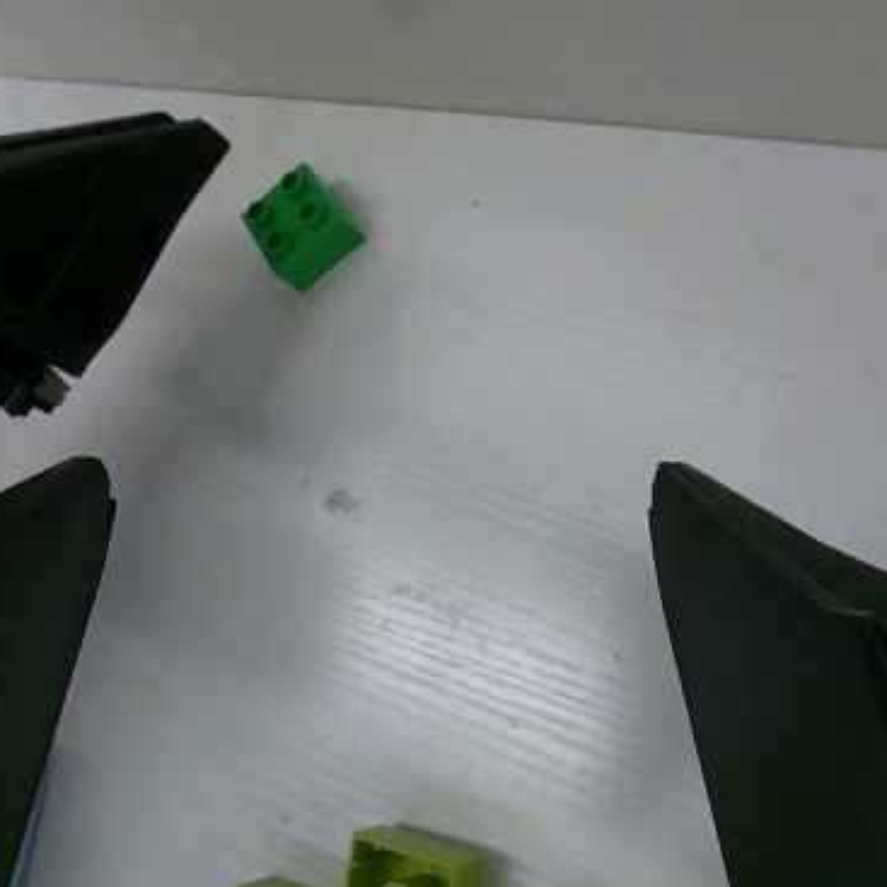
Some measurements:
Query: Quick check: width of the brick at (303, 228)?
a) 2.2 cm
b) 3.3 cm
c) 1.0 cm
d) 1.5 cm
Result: b
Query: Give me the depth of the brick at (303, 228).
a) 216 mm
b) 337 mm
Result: b
